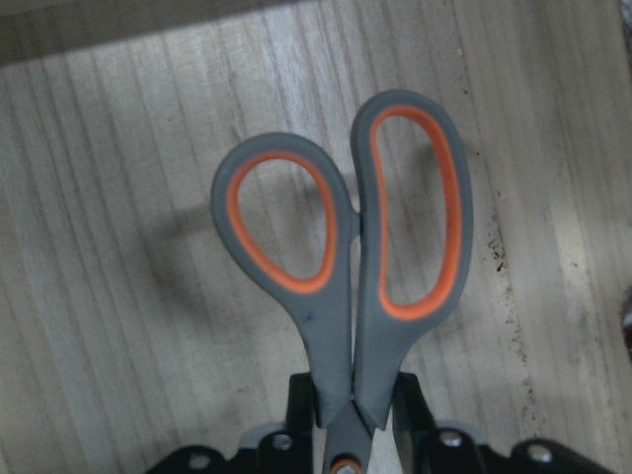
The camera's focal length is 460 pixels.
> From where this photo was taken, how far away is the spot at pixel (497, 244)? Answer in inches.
about 7.3 inches
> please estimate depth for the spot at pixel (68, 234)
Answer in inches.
about 6.8 inches
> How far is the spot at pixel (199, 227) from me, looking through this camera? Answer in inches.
about 6.9 inches
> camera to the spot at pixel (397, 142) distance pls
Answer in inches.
about 7.0 inches
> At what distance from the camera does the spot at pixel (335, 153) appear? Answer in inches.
about 7.0 inches
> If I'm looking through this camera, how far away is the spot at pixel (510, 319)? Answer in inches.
about 7.4 inches
